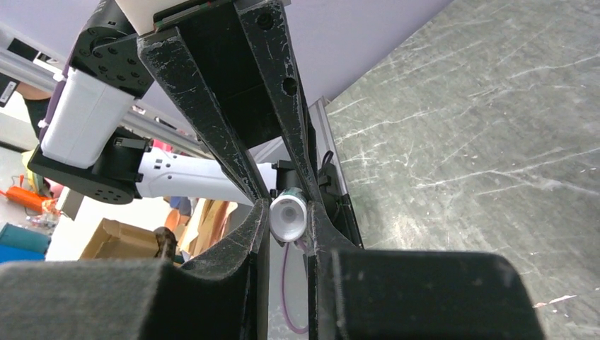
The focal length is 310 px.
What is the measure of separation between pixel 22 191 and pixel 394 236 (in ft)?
10.629

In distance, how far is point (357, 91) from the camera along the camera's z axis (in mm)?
666

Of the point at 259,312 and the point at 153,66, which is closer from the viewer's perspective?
the point at 259,312

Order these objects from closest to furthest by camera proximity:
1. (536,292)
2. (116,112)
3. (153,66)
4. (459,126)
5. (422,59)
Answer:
(153,66) < (116,112) < (536,292) < (459,126) < (422,59)

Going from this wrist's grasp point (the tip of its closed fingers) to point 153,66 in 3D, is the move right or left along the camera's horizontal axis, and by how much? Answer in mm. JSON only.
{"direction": "left", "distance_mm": 64}

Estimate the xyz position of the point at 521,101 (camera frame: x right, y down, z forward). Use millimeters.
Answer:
(295, -91, 416)

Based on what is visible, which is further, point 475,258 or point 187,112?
point 187,112

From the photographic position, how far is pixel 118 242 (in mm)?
1323

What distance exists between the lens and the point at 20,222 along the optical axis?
2463 millimetres

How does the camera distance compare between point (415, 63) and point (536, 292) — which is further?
point (415, 63)

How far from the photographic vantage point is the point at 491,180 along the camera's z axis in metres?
0.404

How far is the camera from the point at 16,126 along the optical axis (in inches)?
101.97

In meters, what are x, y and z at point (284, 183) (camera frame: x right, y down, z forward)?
(-0.032, 0.023, 0.471)

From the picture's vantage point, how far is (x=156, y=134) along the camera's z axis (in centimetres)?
69.4

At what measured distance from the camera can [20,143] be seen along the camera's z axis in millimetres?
2716

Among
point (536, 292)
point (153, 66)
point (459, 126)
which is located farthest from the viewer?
point (459, 126)

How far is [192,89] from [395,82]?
0.517 metres

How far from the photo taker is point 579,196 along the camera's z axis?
0.333 meters

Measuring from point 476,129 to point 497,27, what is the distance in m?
0.183

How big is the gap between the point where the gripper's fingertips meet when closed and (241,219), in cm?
65.8

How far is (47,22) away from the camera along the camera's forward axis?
1.843 feet

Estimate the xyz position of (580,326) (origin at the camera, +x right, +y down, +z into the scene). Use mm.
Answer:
(267, 153, 296)

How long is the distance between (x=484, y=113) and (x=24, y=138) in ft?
11.656

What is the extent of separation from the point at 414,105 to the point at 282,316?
44.8cm

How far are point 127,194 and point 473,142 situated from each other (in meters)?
0.492

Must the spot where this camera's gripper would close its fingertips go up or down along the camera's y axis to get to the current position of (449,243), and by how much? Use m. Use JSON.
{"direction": "down", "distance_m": 0.081}

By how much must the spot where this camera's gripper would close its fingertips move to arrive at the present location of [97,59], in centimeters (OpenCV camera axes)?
(-15.6, -10.3, 8.7)
